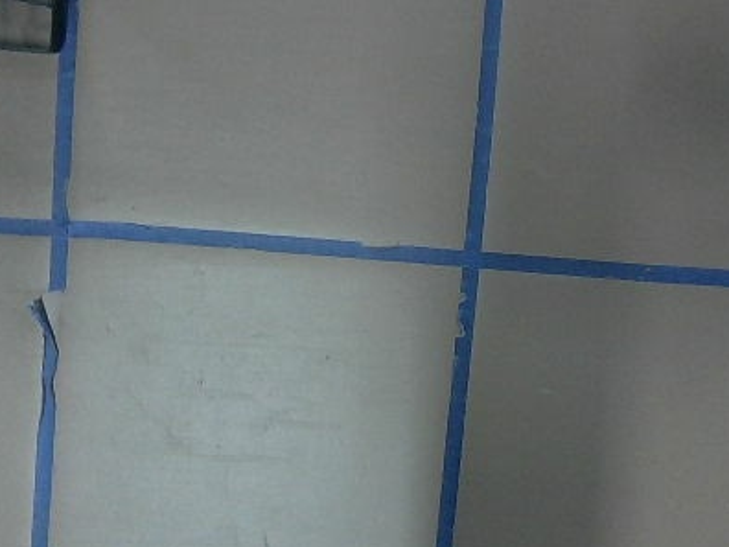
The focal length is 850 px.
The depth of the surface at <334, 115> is 50 cm.
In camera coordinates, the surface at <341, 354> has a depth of 51 cm.
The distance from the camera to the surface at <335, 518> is 51 cm.
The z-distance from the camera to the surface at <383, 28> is 49 cm.
